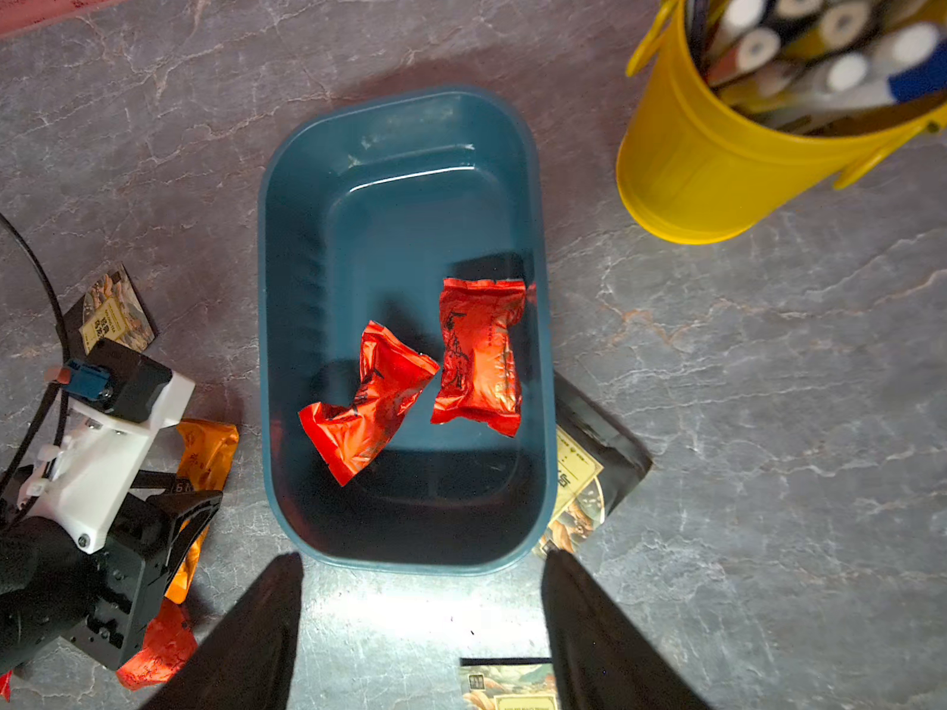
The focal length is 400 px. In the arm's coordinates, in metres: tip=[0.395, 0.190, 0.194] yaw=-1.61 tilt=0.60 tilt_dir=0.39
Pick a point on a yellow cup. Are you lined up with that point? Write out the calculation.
Yellow cup: at (707, 170)
Spot straight below the gripper: (491, 454)
Offset right in the image ≈ 0.101 m
Offset up in the image ≈ 0.130 m
Image right, in the arm's axes = (cos(yaw), sin(yaw)) = (cos(-1.61), sin(-1.61)) = (-0.039, -0.999)
Image up, in the arm's axes = (-sin(yaw), cos(yaw)) = (0.999, -0.039)
Move = offset right * image right + offset up * image up = 0.101 * (-0.039, -0.999) + 0.130 * (0.999, -0.039) = (0.126, -0.106) m
New position = tip + move = (0.395, 0.190) + (0.126, -0.106) = (0.521, 0.084) m
Length of the move = sqrt(0.126^2 + (-0.106)^2) = 0.165 m
Lined up (within 0.02 m)? 0.165 >= 0.02, so no
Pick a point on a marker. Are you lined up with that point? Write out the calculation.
Marker: at (759, 43)
Spot straight below the gripper: (491, 454)
Offset right in the image ≈ 0.096 m
Offset up in the image ≈ 0.144 m
Image right, in the arm's axes = (cos(yaw), sin(yaw)) = (cos(-1.61), sin(-1.61)) = (-0.039, -0.999)
Image up, in the arm's axes = (-sin(yaw), cos(yaw)) = (0.999, -0.039)
Move = offset right * image right + offset up * image up = 0.096 * (-0.039, -0.999) + 0.144 * (0.999, -0.039) = (0.140, -0.102) m
New position = tip + move = (0.395, 0.190) + (0.140, -0.102) = (0.535, 0.088) m
Length of the move = sqrt(0.140^2 + (-0.102)^2) = 0.173 m
Lined up (within 0.02 m)? 0.173 >= 0.02, so no
